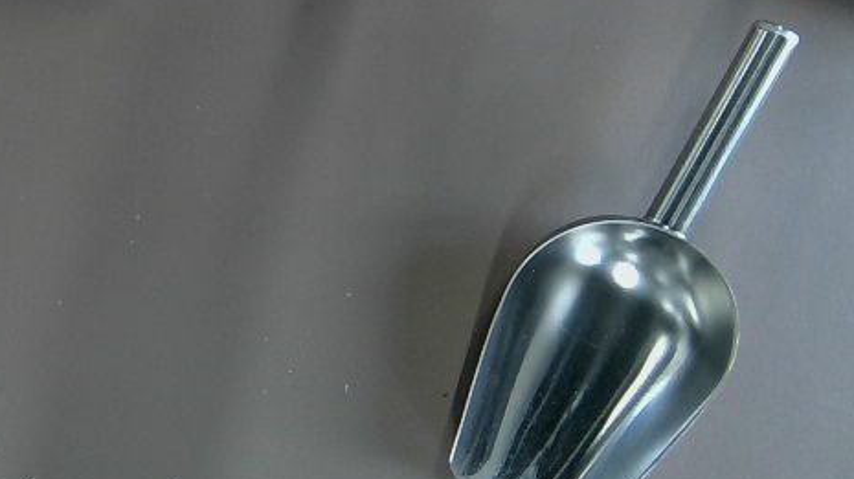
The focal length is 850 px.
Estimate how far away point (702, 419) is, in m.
0.39
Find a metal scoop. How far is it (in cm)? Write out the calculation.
Pixel: (612, 336)
Opposite edges: (586, 222), (733, 350)
Apparent span = √((733 − 586)² + (350 − 222)²) = 195 px
Physical span ≈ 8.0 cm
Depth = focal length × physical span ÷ apparent span = 850 × 8.0 ÷ 195 = 34.9 cm
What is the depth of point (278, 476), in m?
0.39
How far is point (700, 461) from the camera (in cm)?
38.9
